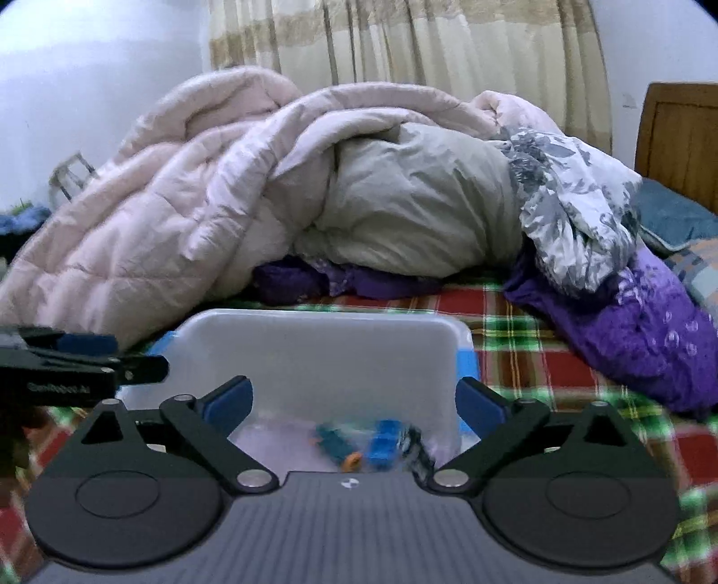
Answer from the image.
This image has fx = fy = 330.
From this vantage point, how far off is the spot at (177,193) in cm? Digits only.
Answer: 49.4
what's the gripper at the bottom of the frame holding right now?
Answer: It isn't holding anything; its jaws are open.
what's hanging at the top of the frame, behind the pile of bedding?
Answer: a cream and beige curtain
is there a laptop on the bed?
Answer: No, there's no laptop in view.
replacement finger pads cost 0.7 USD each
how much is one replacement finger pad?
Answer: One replacement finger pad costs 0.7 USD.
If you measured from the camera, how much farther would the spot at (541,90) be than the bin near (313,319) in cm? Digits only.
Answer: 111.1
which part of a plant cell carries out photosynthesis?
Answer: the chloroplast
